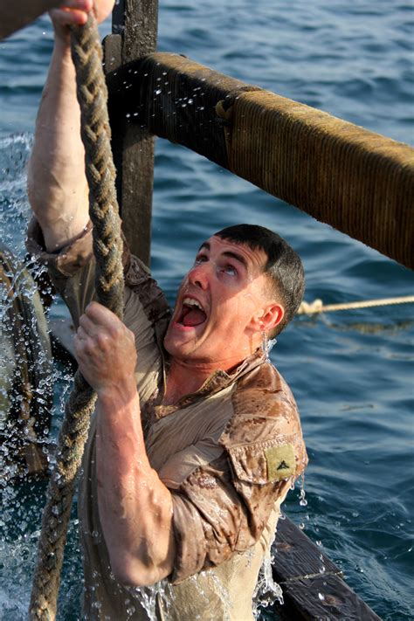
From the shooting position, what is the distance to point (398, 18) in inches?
540

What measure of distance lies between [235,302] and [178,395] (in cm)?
29

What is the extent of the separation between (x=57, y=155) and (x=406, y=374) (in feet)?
13.0

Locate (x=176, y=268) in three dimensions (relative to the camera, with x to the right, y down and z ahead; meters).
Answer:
(-0.20, -0.27, 7.07)

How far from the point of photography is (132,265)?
121 inches

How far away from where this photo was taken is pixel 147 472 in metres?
2.37

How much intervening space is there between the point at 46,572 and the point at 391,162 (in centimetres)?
130

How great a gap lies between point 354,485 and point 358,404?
946mm

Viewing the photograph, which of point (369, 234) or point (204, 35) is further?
point (204, 35)

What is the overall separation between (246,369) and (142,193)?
145 cm

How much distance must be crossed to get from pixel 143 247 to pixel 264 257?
1405 mm

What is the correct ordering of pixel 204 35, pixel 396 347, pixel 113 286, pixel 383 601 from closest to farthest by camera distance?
pixel 113 286 < pixel 383 601 < pixel 396 347 < pixel 204 35

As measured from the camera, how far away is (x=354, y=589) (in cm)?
407

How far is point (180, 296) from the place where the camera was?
9.46 feet

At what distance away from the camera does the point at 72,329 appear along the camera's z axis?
5090mm

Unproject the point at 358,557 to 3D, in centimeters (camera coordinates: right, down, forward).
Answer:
(60, 97, 429)

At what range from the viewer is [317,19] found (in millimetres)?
13617

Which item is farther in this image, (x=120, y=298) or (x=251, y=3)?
(x=251, y=3)

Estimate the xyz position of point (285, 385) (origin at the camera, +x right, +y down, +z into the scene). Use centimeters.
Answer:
(20, 19, 276)

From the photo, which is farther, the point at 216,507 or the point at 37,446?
the point at 37,446

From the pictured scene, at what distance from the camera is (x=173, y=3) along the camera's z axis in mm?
13258

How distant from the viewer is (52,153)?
264 centimetres

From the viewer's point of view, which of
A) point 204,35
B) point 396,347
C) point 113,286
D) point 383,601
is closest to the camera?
point 113,286
